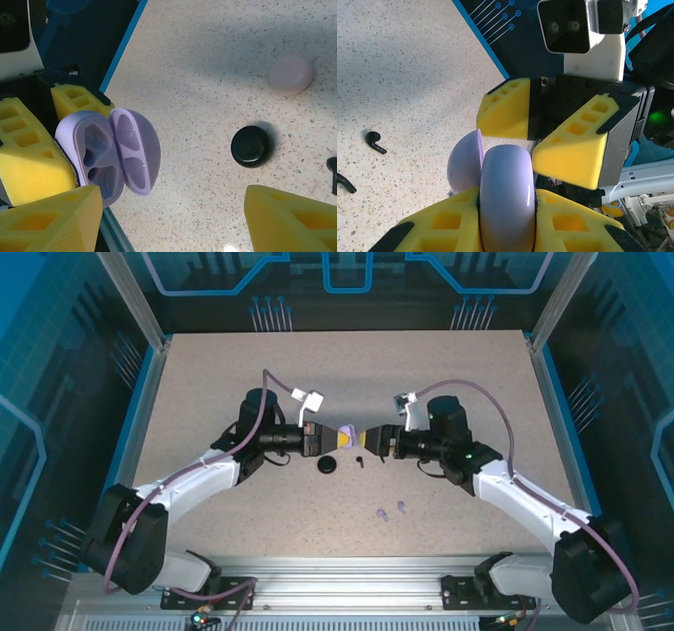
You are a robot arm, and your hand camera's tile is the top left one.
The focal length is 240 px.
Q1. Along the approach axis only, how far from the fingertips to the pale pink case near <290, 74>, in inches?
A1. 7.2 in.

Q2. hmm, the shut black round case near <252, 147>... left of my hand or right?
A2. Right.

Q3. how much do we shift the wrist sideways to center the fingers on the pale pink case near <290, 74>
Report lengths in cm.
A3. 13.1 cm to the right.

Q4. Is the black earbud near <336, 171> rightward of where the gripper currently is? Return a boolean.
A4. True

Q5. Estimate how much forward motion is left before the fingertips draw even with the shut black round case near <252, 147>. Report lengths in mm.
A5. 151 mm.

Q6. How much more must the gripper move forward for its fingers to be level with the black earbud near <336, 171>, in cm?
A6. 9.4 cm.

